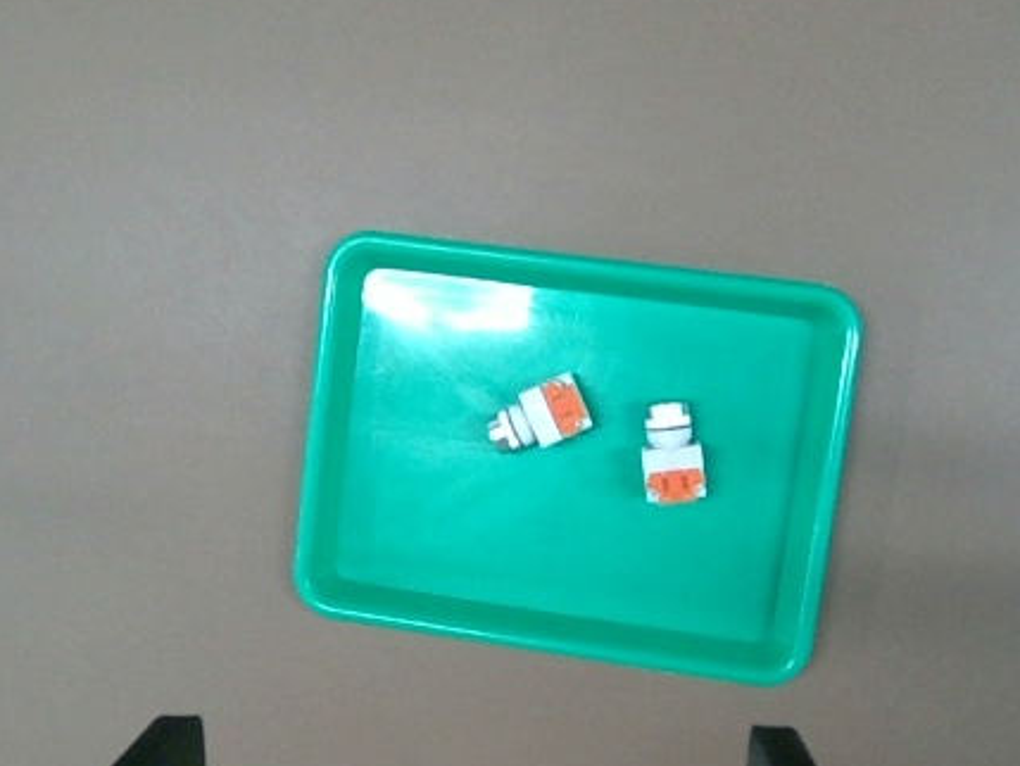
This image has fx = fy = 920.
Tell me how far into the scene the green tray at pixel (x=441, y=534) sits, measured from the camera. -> Depth: 24.4 in.
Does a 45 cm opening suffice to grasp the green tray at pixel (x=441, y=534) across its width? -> Yes
